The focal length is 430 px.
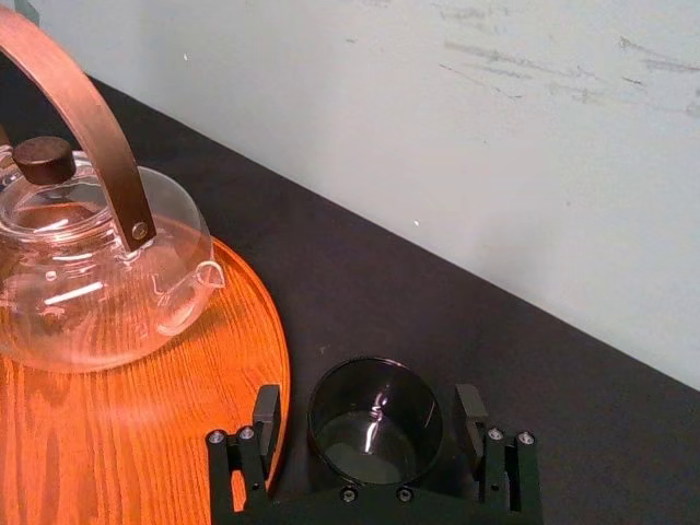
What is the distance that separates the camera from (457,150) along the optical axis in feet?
1.04

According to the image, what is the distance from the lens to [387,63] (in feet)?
1.03

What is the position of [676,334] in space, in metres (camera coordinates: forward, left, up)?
(0.291, -0.221, -0.044)

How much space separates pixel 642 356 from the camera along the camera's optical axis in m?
0.31

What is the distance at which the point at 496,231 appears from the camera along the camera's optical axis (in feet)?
1.10

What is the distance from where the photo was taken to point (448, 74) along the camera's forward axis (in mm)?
290

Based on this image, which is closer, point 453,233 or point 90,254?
point 90,254

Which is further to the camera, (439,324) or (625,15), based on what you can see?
(439,324)

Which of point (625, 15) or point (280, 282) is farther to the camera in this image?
point (280, 282)

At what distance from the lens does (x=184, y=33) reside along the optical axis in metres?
0.43

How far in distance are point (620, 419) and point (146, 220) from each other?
312 millimetres

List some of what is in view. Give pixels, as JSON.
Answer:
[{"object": "glass", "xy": [377, 432]}]

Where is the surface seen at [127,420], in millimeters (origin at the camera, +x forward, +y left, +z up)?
(248, 130, -88)

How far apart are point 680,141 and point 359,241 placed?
9.17 inches

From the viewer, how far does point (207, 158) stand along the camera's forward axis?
46.2 centimetres

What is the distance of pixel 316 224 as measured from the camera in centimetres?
39.4

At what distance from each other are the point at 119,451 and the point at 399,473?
0.510 feet

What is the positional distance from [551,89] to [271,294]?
0.766ft
